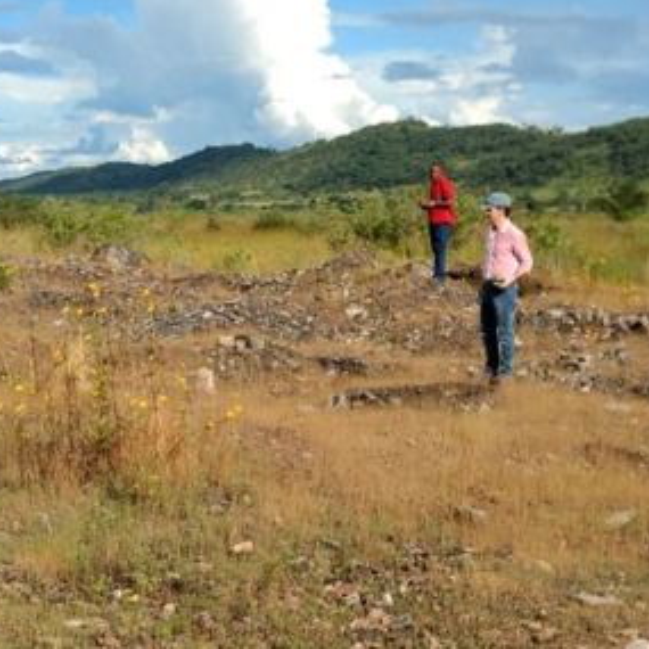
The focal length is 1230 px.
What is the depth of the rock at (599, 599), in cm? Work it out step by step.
Opposite edges: (570, 596), (622, 603)
True size ≈ 23.6 cm
Size in pixels = √((622 - 570)² + (603 - 596)²) = 52 px
Depth = focal length · true size / size in pixels = 1230 · 23.6 / 52 = 558.2 cm
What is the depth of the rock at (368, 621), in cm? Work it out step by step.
Opposite edges: (350, 622), (392, 622)
True size ≈ 17.8 cm
Size in pixels = 392 - 350 = 42 px
Depth = focal length · true size / size in pixels = 1230 · 17.8 / 42 = 521.3 cm
